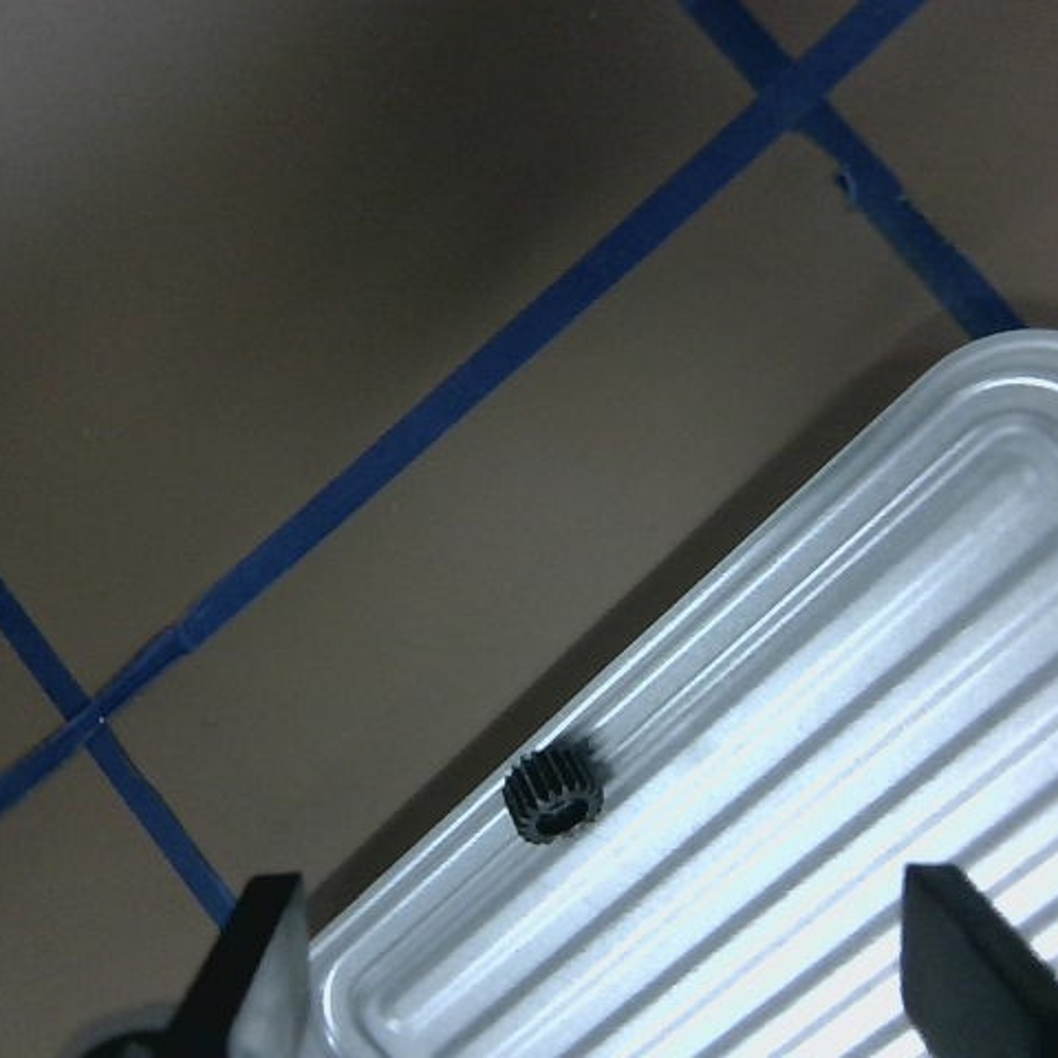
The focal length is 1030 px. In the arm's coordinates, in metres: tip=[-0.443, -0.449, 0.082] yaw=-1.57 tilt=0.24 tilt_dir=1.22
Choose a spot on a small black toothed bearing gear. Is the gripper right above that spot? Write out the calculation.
Small black toothed bearing gear: pixel (549, 787)
Where the gripper would land: (655, 761)
Offset right in the image: about -0.022 m
Offset up in the image: about -0.002 m
Image right, in the arm's axes = (cos(yaw), sin(yaw)) = (cos(-1.57), sin(-1.57)) = (0.001, -1.000)
Image up, in the arm's axes = (-sin(yaw), cos(yaw)) = (1.000, 0.001)
Move = offset right * image right + offset up * image up = -0.022 * (0.001, -1.000) + (-0.002) * (1.000, 0.001) = (-0.002, 0.022) m
New position = tip + move = (-0.443, -0.449) + (-0.002, 0.022) = (-0.445, -0.427) m
Length of the move = sqrt((-0.002)^2 + 0.022^2) = 0.022 m
Lined up (within 0.02 m)? 0.022 >= 0.02, so no
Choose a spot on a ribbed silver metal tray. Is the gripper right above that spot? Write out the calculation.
Ribbed silver metal tray: pixel (955, 660)
Where the gripper would land: (655, 761)
Offset right in the image: about 0.066 m
Offset up in the image: about 0.026 m
Image right, in the arm's axes = (cos(yaw), sin(yaw)) = (cos(-1.57), sin(-1.57)) = (0.001, -1.000)
Image up, in the arm's axes = (-sin(yaw), cos(yaw)) = (1.000, 0.001)
Move = offset right * image right + offset up * image up = 0.066 * (0.001, -1.000) + 0.026 * (1.000, 0.001) = (0.026, -0.066) m
New position = tip + move = (-0.443, -0.449) + (0.026, -0.066) = (-0.417, -0.515) m
Length of the move = sqrt(0.026^2 + (-0.066)^2) = 0.071 m
Lined up (within 0.02 m)? 0.071 >= 0.02, so no
